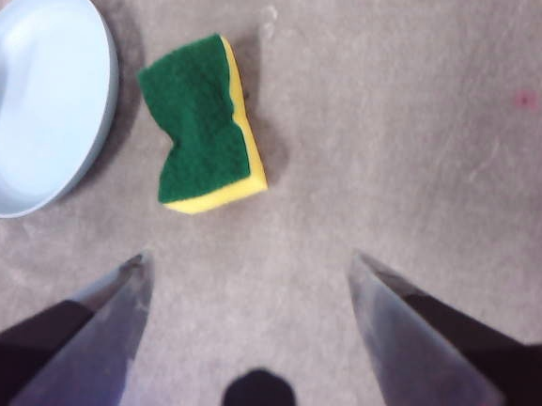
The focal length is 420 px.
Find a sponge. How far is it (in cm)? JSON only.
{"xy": [199, 124], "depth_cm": 26.0}
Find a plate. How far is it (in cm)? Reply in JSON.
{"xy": [38, 96], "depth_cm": 38.2}
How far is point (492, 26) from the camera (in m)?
0.229
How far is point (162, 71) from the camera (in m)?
0.276
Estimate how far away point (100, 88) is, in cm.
34.5
